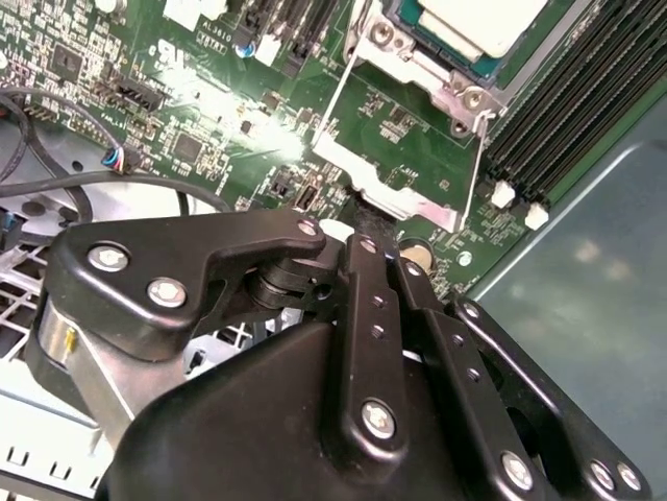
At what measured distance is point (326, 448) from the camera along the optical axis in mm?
61

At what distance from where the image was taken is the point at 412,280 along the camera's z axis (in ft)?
0.405

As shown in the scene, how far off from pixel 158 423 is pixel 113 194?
0.653 feet

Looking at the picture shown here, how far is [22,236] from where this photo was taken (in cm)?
20.3

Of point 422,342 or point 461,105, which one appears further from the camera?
point 461,105

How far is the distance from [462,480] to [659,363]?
0.813ft

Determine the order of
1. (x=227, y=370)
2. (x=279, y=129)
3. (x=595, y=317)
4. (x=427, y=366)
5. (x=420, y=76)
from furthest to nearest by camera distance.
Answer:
(x=595, y=317) → (x=279, y=129) → (x=420, y=76) → (x=427, y=366) → (x=227, y=370)

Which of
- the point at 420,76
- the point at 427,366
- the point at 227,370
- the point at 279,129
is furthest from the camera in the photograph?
the point at 279,129

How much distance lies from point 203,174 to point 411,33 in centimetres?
11.1

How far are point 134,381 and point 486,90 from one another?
165mm

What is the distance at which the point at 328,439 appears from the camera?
0.201ft

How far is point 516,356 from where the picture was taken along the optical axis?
4.32 inches

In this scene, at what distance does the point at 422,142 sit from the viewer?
0.186 meters

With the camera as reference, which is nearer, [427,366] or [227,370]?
[227,370]

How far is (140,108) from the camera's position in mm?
183

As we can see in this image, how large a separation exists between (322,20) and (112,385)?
0.489 feet

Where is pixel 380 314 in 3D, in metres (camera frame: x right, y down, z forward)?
(0.011, 0.014, 0.091)

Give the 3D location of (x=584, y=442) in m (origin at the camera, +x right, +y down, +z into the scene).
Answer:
(0.054, 0.041, 0.087)

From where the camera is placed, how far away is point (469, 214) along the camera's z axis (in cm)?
20.3

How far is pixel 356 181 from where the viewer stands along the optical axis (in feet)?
0.636

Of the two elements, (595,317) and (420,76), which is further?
(595,317)

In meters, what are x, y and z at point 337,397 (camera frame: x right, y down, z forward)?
(0.001, 0.023, 0.065)

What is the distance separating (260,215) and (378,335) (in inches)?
1.84
